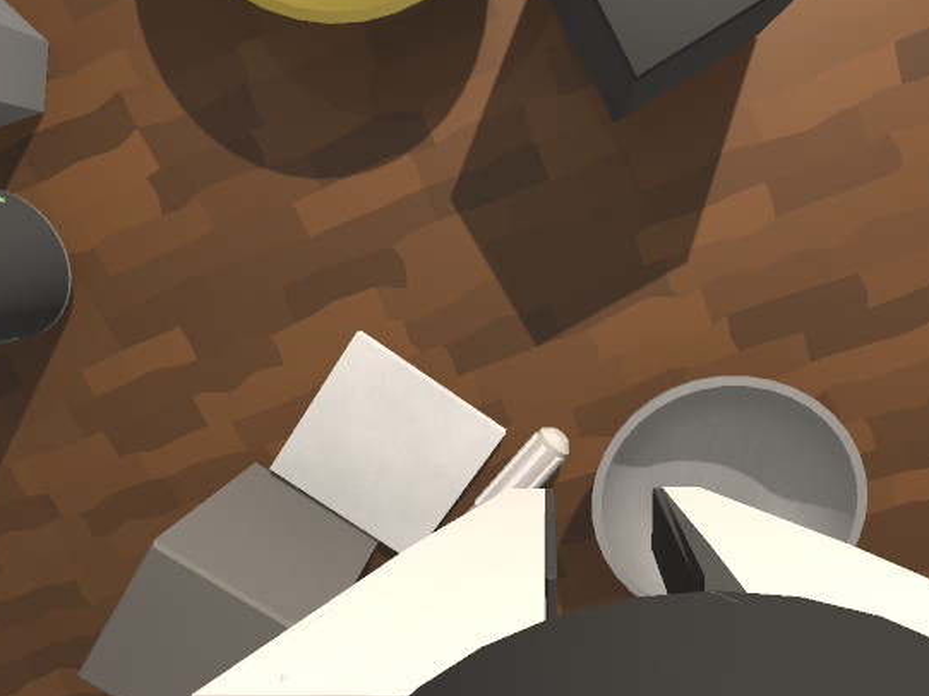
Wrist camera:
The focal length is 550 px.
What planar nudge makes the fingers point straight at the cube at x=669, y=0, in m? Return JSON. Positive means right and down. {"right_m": 0.017, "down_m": -0.103}
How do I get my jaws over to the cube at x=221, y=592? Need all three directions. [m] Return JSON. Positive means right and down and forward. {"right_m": -0.102, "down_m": 0.048, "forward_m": 0.045}
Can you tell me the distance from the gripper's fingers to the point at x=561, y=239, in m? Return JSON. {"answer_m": 0.108}
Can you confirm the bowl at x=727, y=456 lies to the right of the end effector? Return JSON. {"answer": true}
